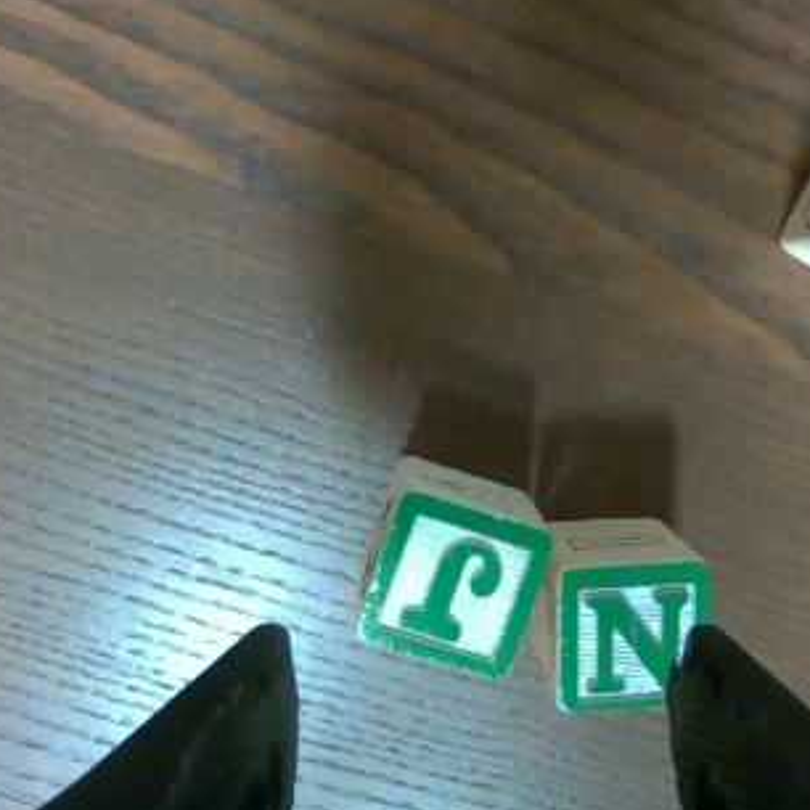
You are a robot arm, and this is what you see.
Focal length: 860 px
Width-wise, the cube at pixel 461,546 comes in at 0.031 m.
